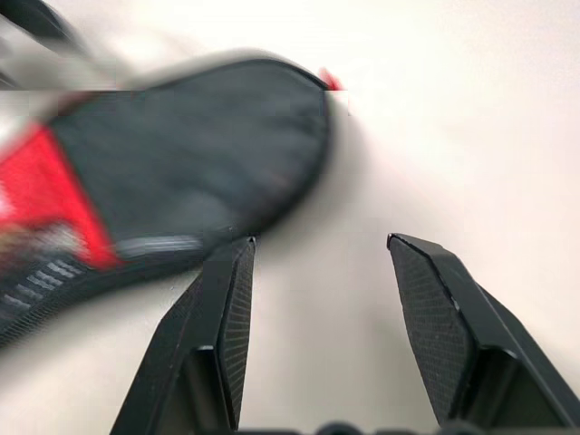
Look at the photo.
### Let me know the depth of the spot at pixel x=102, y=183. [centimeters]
19.5

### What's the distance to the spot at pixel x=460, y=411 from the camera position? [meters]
0.066

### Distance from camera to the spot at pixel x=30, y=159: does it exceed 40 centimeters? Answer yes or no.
No

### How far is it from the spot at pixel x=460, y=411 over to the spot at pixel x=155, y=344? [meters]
0.057

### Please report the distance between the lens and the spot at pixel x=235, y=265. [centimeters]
7.9

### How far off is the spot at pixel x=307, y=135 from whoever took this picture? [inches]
8.0

